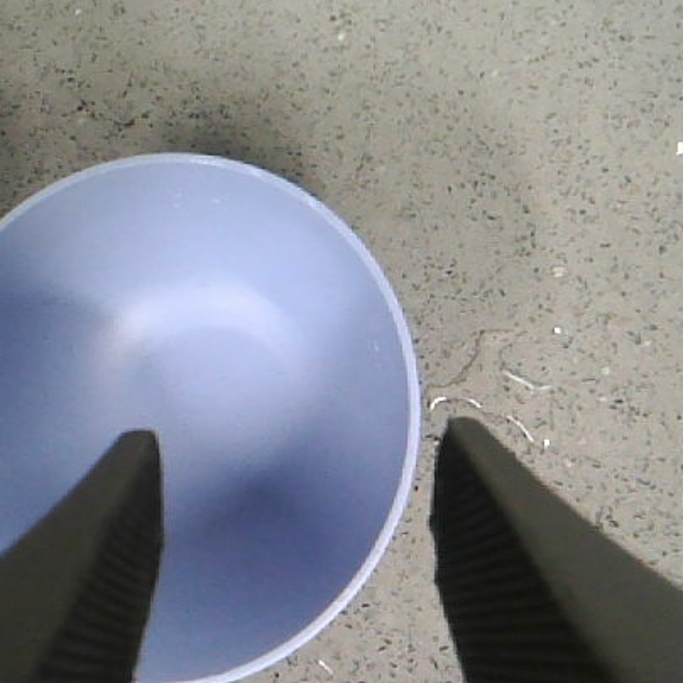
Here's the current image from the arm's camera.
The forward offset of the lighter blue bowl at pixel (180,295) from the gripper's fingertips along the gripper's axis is 7 inches.
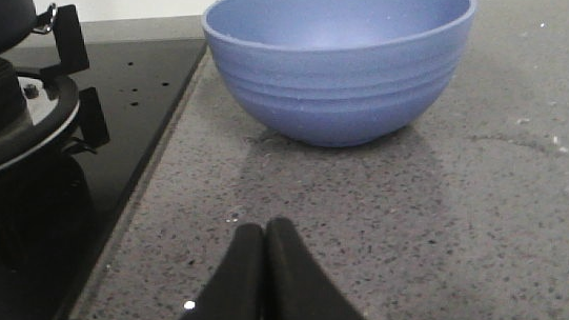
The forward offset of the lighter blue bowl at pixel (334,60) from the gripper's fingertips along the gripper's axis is 5 inches.
